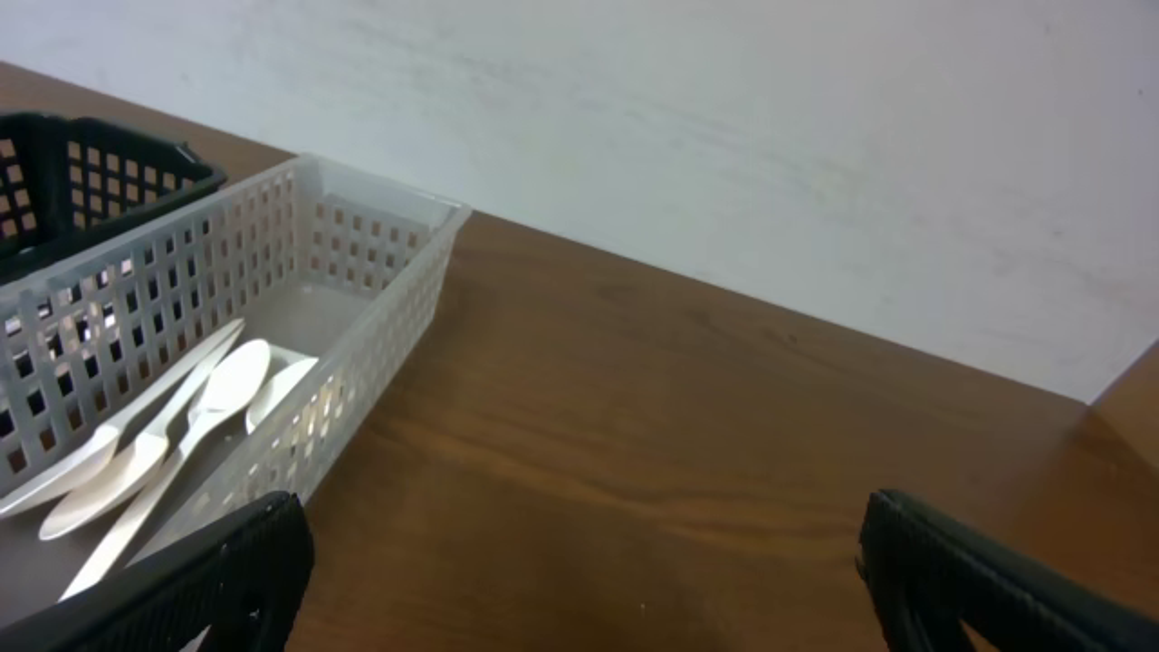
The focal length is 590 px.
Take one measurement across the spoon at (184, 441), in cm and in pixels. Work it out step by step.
Physical size ≈ 13.0 cm
Edges: (87, 559), (266, 344)
Size in the image = √((266 - 87)² + (559 - 344)²) = 280 px
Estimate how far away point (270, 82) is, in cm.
58.4
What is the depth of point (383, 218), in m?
0.399
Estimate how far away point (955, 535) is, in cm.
7.5
